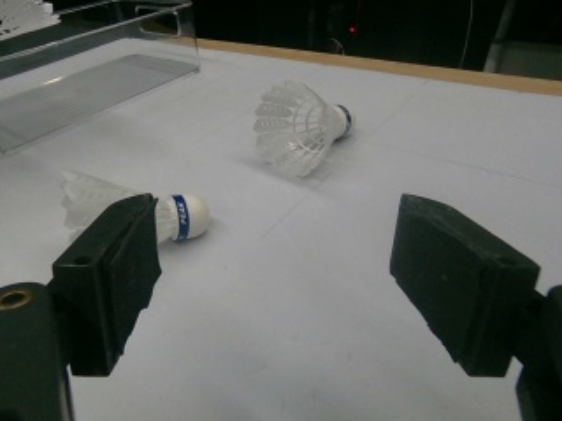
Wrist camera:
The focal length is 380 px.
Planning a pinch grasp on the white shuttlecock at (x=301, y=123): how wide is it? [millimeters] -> Roughly 57mm.
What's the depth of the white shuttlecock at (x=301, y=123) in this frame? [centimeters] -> Roughly 26.7cm.
